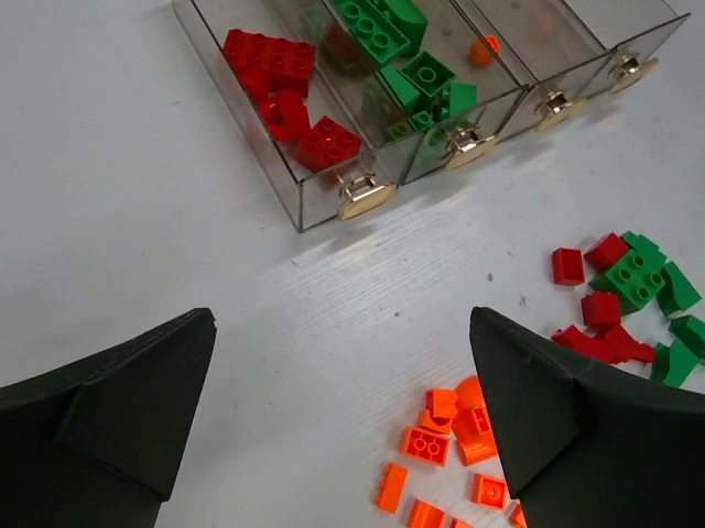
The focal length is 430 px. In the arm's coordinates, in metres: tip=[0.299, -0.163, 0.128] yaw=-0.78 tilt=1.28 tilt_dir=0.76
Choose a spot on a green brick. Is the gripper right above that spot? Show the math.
Green brick: pixel (632, 279)
Going straight down, the gripper lands at: (324, 371)
Error right in the image ≈ 0.202 m
Error up in the image ≈ 0.059 m
Image right, in the arm's axes = (cos(yaw), sin(yaw)) = (cos(-0.78), sin(-0.78)) = (0.711, -0.703)
Image up, in the arm's axes = (-sin(yaw), cos(yaw)) = (0.703, 0.711)
Move = error right * image right + error up * image up = 0.202 * (0.711, -0.703) + 0.059 * (0.703, 0.711) = (0.185, -0.100) m
New position = tip + move = (0.299, -0.163) + (0.185, -0.100) = (0.484, -0.263) m
Distance to move = sqrt(0.185^2 + (-0.100)^2) = 0.210 m
Lined up (within 0.02 m)? 0.210 >= 0.02, so no
